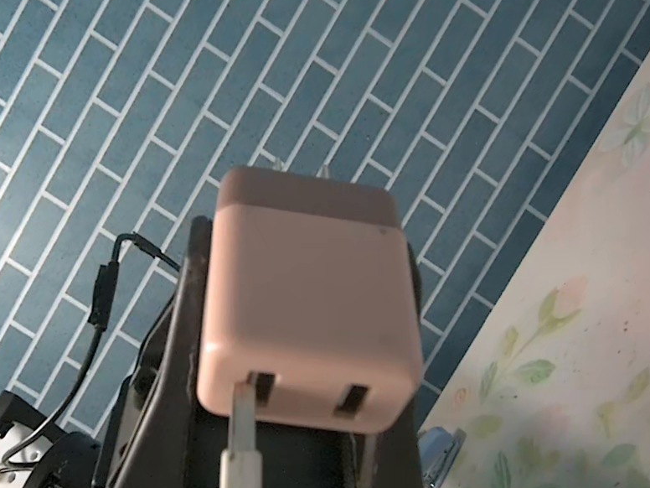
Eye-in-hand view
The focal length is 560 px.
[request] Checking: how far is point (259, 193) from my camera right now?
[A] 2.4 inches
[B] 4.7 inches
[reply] B
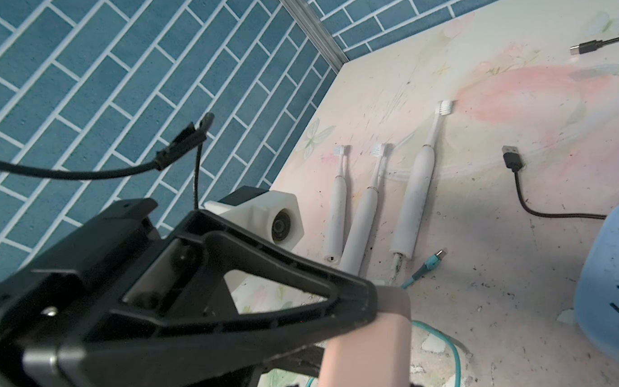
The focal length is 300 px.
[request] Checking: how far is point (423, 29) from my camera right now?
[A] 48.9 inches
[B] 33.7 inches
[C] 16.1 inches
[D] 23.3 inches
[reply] D
